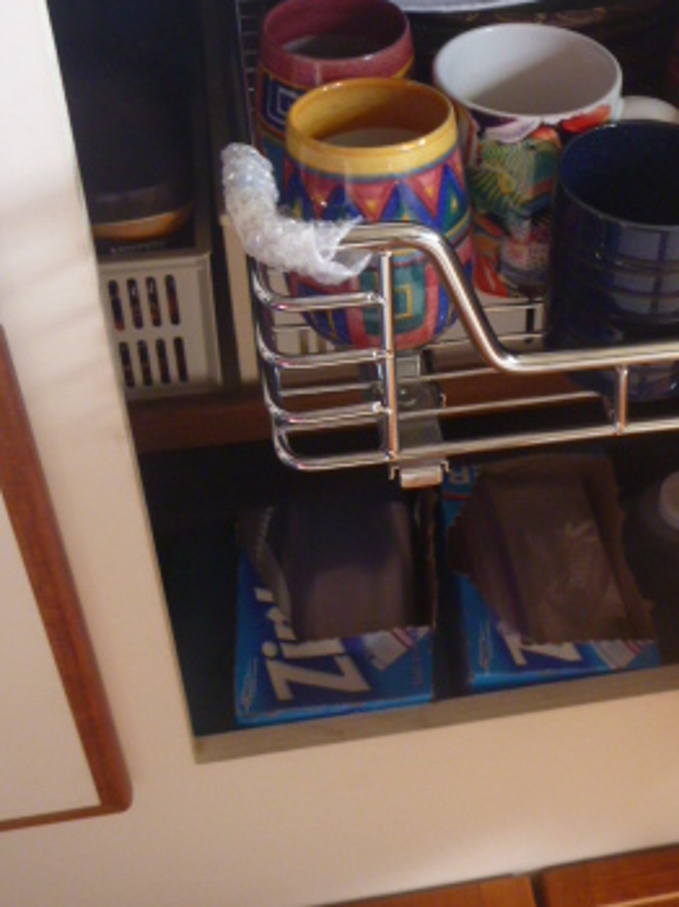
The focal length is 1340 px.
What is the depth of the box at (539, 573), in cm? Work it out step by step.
Opposite edges: (525, 459), (561, 682)
Real span ≈ 15.7 cm
Span in pixels = √((561 - 525)² + (682 - 459)²) = 226 px
Depth = focal length × real span / span in pixels = 1340 × 15.7 / 226 = 93.1 cm
